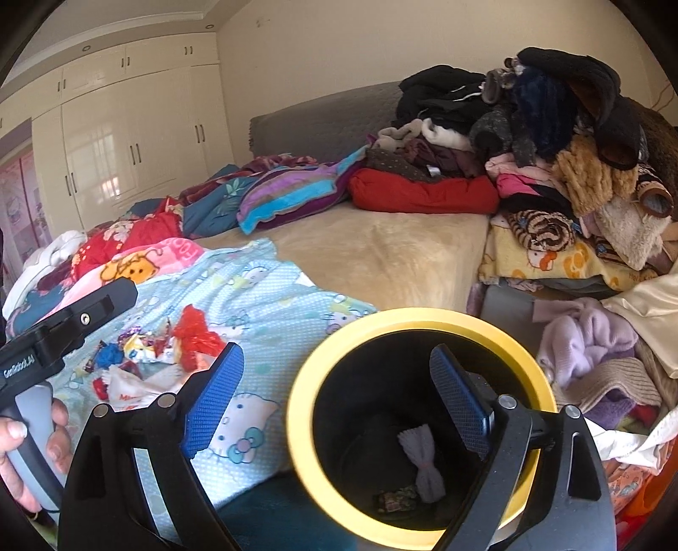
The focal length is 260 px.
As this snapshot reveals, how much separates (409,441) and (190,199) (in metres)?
1.496

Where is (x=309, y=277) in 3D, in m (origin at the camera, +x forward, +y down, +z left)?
(0.510, -0.002, 0.054)

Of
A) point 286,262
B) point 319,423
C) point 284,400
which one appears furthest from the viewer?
point 286,262

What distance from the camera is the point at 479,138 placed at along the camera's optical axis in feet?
2.059

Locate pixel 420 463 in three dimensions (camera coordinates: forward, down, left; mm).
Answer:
(322, 296, -133)

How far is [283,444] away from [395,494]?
0.681 feet

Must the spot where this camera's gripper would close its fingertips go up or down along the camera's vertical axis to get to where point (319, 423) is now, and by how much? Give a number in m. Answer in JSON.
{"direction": "down", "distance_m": 0.108}

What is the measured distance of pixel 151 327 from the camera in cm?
40.1

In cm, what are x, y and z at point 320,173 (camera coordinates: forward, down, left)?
(92.6, -39.3, 6.2)

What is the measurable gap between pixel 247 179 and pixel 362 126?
0.838 metres

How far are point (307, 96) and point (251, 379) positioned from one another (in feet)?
7.286

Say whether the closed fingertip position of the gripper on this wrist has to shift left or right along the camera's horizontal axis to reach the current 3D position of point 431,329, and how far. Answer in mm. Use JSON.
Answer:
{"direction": "right", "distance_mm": 116}

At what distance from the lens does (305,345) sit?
13.35 inches

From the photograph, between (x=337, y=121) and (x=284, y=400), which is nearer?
(x=284, y=400)

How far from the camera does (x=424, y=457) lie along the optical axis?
0.329 metres

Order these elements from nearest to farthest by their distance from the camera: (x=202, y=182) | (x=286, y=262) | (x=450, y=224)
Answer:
1. (x=286, y=262)
2. (x=450, y=224)
3. (x=202, y=182)

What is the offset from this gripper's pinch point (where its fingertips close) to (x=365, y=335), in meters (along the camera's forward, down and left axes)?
(0.162, 0.029, -0.031)

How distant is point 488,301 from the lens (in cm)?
70.2

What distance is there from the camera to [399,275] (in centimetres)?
48.7

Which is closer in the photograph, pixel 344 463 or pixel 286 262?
pixel 344 463

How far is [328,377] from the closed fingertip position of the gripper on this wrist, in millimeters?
139

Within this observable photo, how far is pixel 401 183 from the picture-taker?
777 mm

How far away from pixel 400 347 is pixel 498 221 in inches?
25.55

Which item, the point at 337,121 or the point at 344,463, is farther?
the point at 337,121

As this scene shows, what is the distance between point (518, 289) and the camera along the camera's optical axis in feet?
2.163

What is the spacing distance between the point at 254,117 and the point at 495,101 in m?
2.432

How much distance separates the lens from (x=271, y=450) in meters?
0.240
